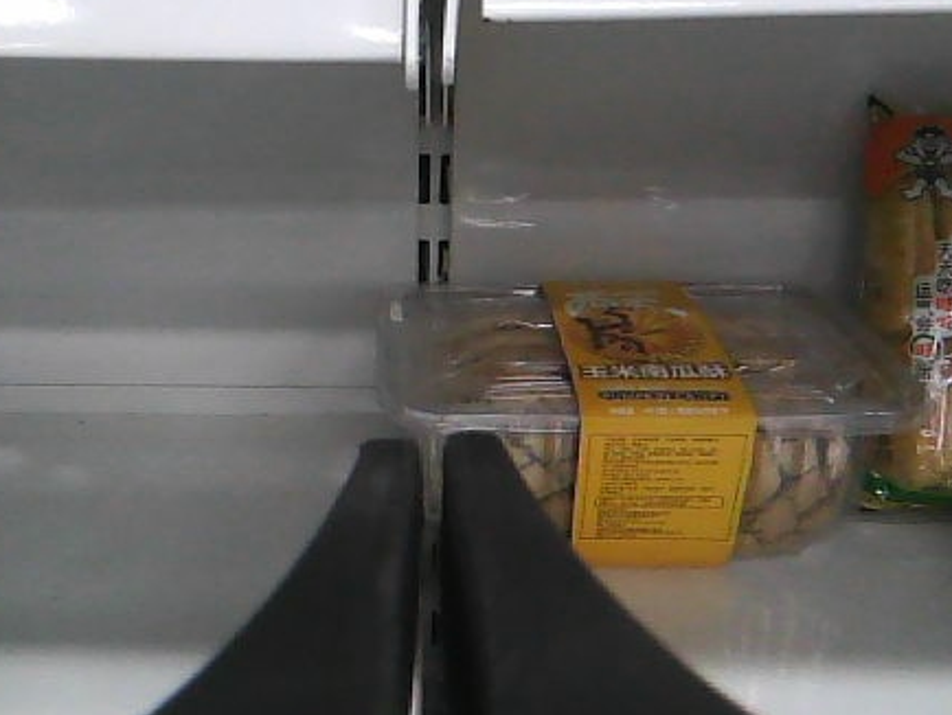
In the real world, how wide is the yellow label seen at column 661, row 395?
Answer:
73 mm
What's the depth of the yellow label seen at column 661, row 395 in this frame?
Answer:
463 mm
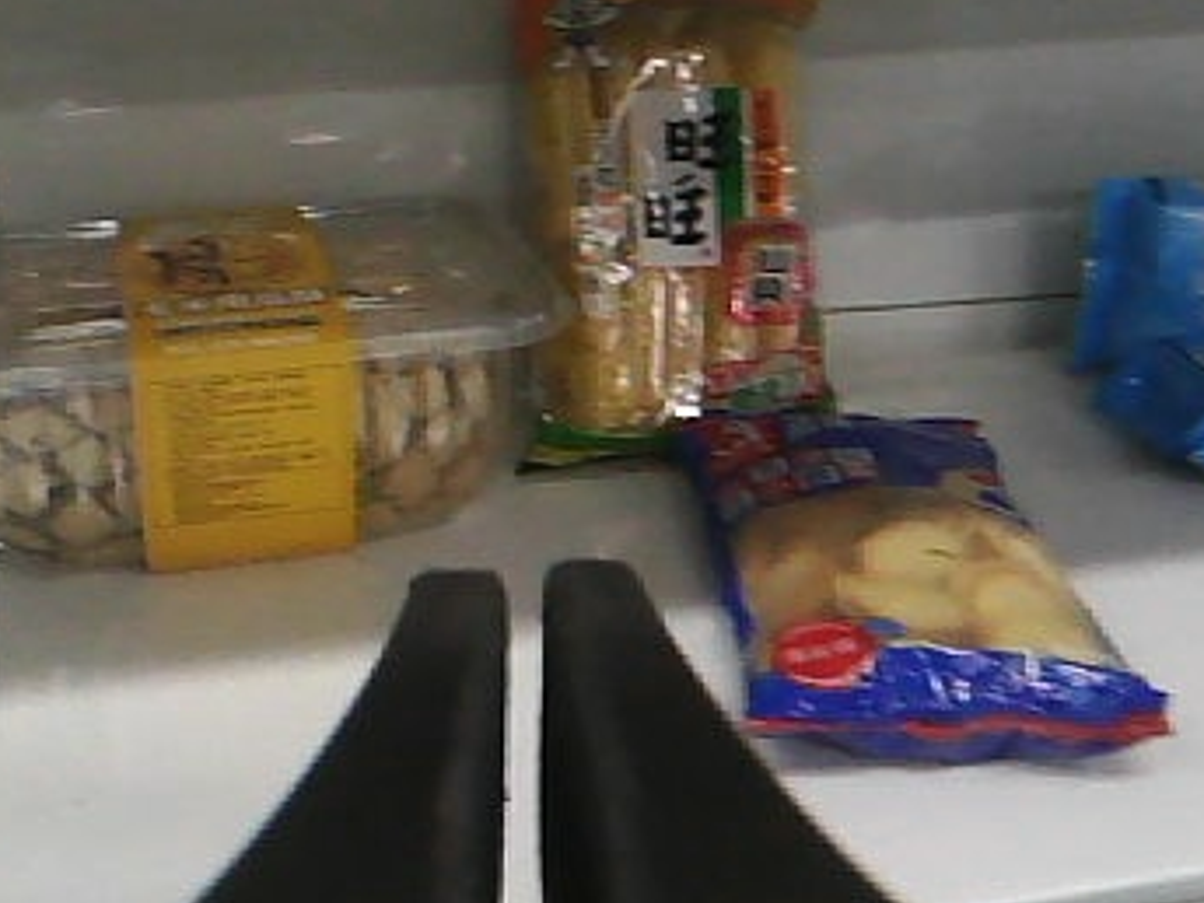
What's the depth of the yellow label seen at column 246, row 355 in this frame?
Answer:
571 mm
